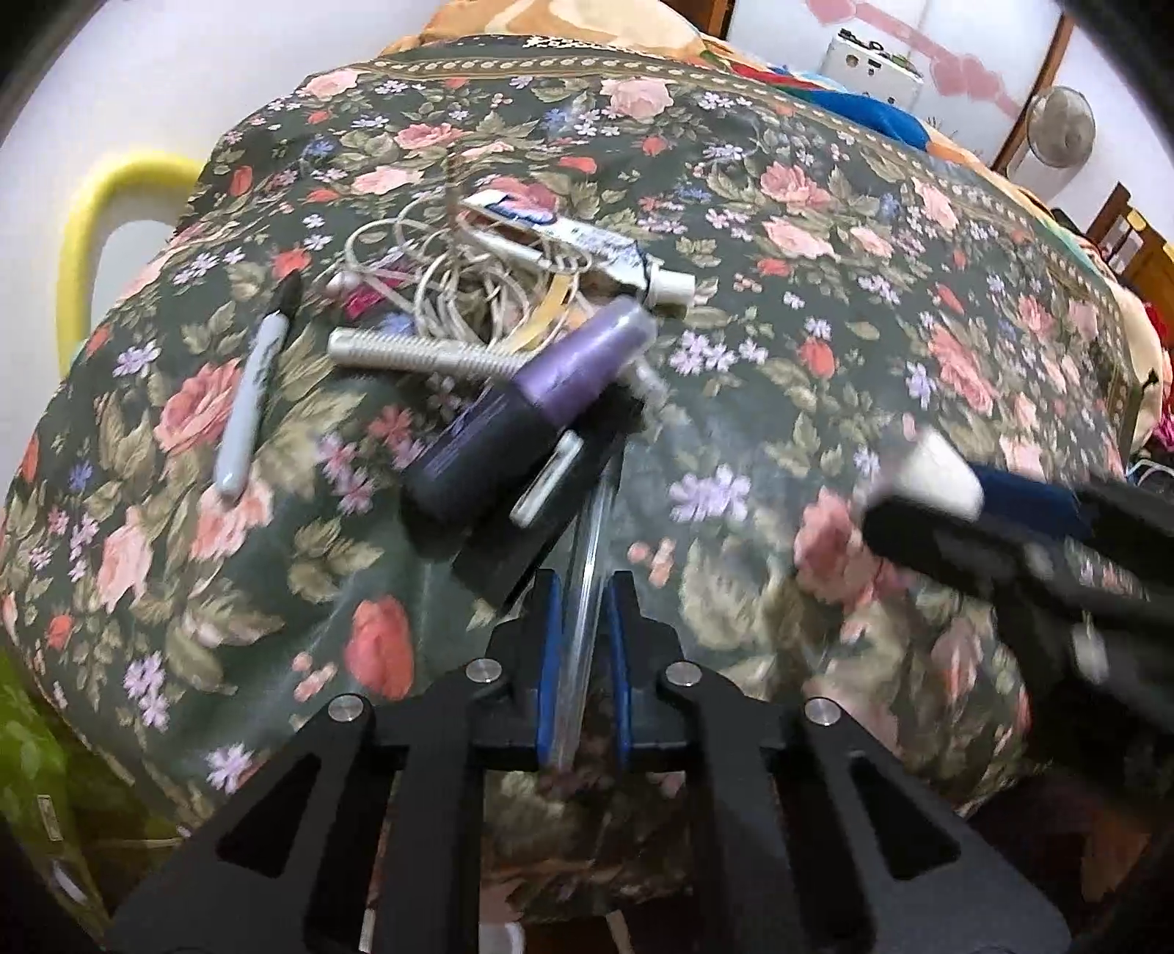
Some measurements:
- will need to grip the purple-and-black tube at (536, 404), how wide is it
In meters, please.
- It's about 0.023 m across.
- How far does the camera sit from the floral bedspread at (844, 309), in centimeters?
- Approximately 19.7 cm.
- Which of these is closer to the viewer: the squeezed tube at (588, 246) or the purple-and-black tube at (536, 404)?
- That's the purple-and-black tube.
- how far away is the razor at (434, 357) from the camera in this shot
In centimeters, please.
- It's about 12.6 cm away.
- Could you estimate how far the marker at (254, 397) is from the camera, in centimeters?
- It's roughly 11.1 cm from the lens.
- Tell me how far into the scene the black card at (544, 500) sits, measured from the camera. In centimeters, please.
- It's roughly 12.7 cm from the lens.
